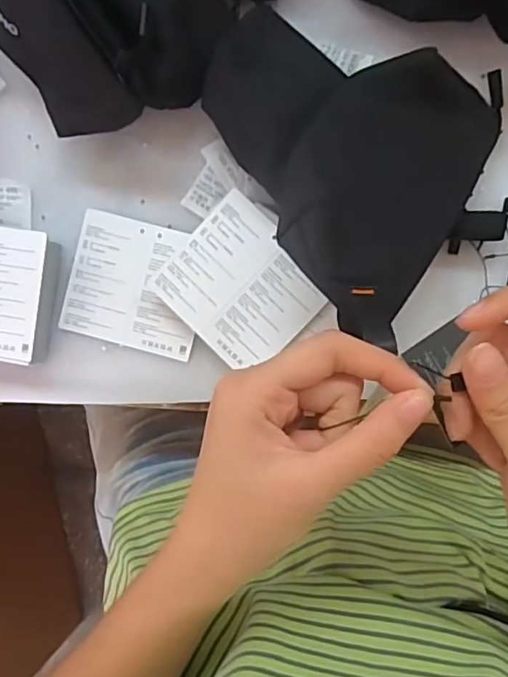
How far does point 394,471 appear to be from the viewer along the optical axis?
0.420 m

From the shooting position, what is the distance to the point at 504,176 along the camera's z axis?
0.385 m

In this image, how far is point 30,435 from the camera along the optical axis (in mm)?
1229

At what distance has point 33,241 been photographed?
1.315 ft

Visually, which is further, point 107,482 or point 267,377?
point 107,482

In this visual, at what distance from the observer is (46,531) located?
4.062 feet

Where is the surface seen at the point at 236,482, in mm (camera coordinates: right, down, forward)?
(-6, 55, 215)

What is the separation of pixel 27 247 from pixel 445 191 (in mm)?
278

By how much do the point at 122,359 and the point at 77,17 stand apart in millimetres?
218

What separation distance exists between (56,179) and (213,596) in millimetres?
328

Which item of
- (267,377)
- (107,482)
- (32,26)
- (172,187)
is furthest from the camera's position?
(107,482)

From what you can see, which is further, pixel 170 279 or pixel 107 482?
pixel 107 482

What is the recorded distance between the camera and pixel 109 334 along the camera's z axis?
0.421m

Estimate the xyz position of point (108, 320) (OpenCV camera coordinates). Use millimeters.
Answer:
(-106, -12, 422)

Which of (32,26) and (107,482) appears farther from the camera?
(107,482)

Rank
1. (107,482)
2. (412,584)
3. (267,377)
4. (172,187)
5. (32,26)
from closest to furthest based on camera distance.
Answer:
(267,377)
(412,584)
(32,26)
(172,187)
(107,482)

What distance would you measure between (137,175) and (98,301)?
0.316 ft

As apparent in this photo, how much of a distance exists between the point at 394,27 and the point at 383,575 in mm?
358

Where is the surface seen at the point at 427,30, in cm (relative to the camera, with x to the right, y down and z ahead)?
(11.8, -20.8, 39.3)

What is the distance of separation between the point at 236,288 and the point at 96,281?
107mm

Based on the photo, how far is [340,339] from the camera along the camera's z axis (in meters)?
0.224

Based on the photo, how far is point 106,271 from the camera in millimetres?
422

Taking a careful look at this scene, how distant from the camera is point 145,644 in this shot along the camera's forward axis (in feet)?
0.824
